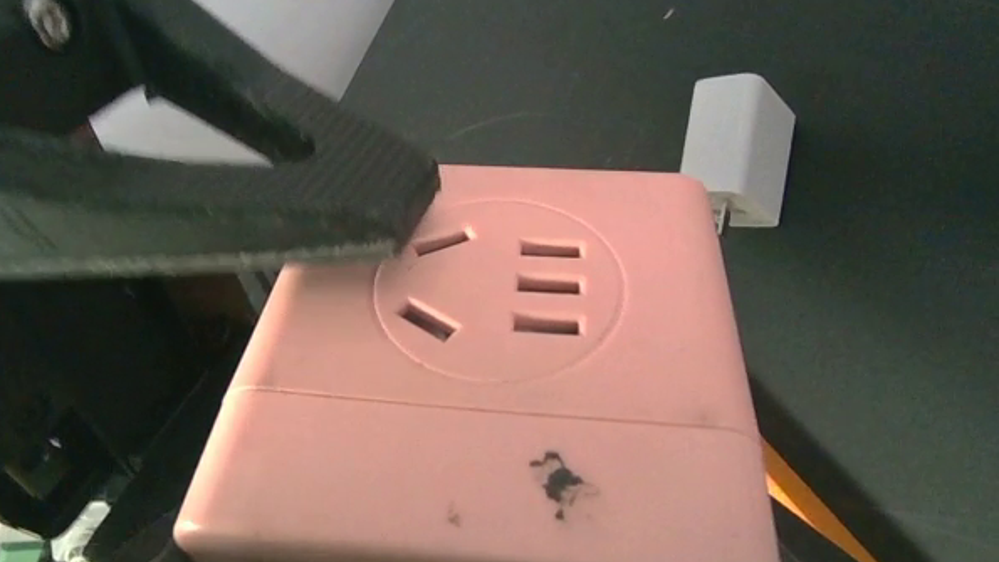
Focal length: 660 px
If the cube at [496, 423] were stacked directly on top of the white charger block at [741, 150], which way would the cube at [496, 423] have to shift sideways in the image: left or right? right
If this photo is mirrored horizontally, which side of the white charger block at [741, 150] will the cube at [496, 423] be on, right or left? right
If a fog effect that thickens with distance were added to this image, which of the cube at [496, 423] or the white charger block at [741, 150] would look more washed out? the white charger block
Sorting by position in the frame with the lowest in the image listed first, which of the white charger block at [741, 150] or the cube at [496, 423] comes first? the cube
